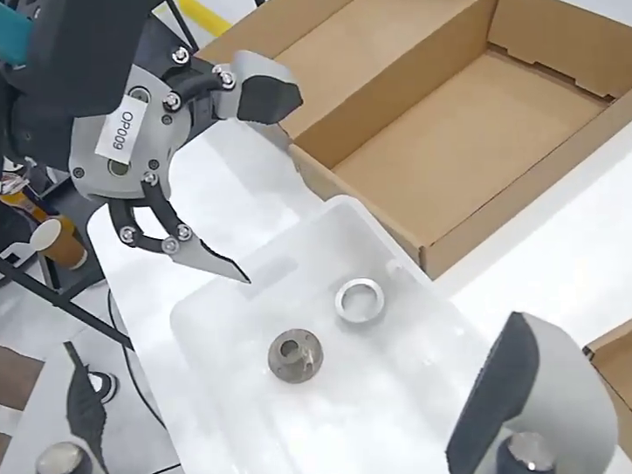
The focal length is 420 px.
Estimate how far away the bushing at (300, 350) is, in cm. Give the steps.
Real span ~ 5.5 cm
Edge pixels: (275, 376), (315, 336)
Span in pixels = sqrt((315 - 275)**2 + (376 - 336)**2) = 57 px
Distance = focal length * real span / span in pixels = 420 * 5.5 / 57 = 40.5 cm
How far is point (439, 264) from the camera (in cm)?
39.7
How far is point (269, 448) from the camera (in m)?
0.392
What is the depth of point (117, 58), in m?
0.142
